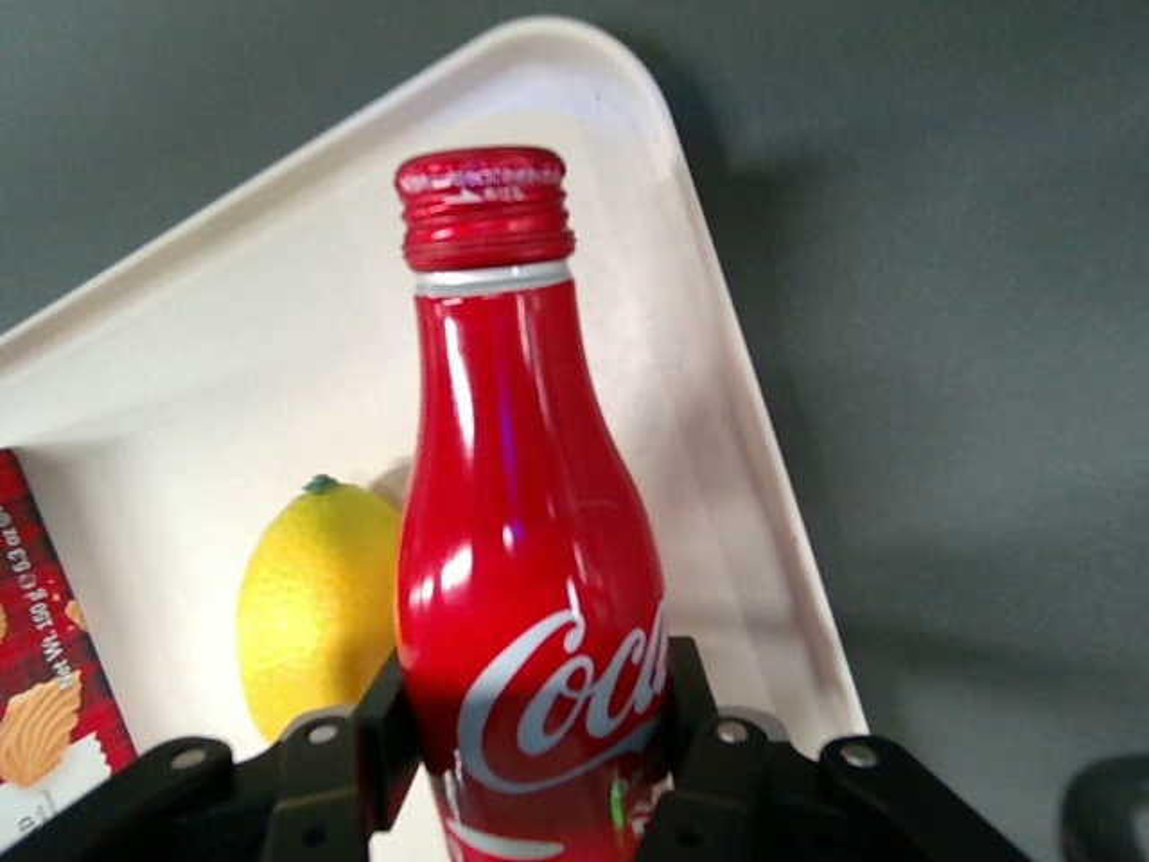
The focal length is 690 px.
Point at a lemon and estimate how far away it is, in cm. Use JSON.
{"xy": [316, 629], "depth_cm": 16.2}
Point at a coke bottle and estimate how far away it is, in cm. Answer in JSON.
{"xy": [528, 593], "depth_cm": 10.9}
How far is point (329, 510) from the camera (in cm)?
17.3
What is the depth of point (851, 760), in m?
0.098
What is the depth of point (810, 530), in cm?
16.7
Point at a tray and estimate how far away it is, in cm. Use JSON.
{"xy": [237, 360], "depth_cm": 21.8}
